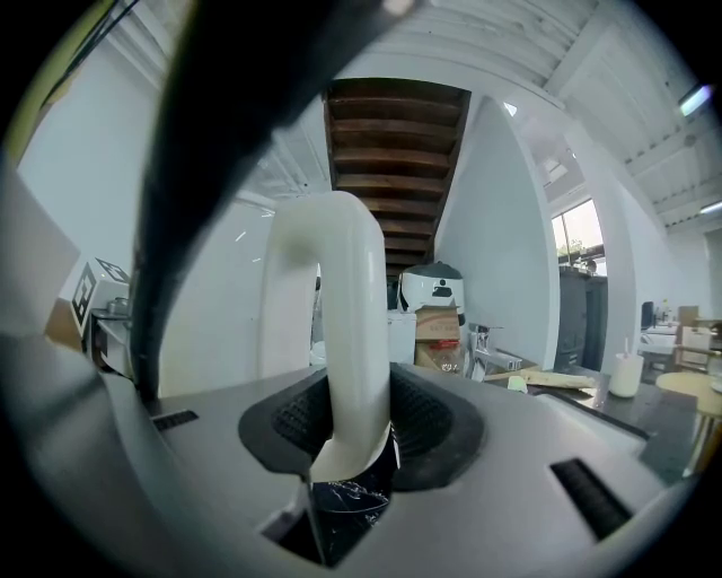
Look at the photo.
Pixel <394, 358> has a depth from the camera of 1.01 metres.
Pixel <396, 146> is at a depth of 1.40 metres.
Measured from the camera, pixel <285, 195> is 2.51 metres away.
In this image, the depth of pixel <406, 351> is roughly 1.02 metres.
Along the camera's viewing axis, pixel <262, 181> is 2.17 metres out.
